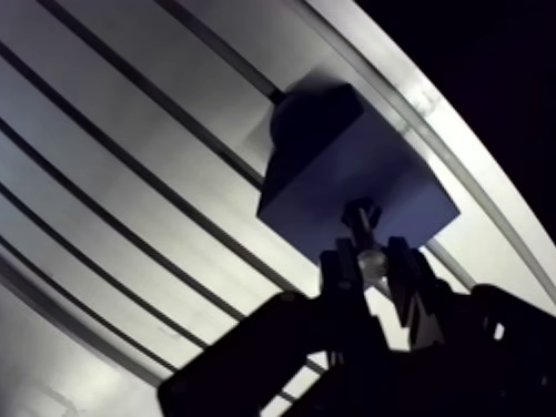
Input: What's the camera depth reading for point [362, 173] (inches)?
Output: 7.7
Input: Tell me the distance from the viewpoint to point [153, 276]. Give it in inches.
Output: 12.7
Input: Guess how far point [245, 80] is from the lens. Give it in inches.
Output: 9.8
Input: what depth is point [92, 84] at
Give it in inches.
Output: 10.0
Input: I want to know how far point [76, 50] is from the camera. Give it in inches.
Output: 9.6
Input: What is the depth value of point [213, 124] (inches)?
Output: 10.4
Input: How far away does point [363, 46] sit from the point where this was shot (inches)?
Output: 9.2
Input: What's the 3D distance point [362, 173] to point [76, 50] (inches)?
Output: 7.8
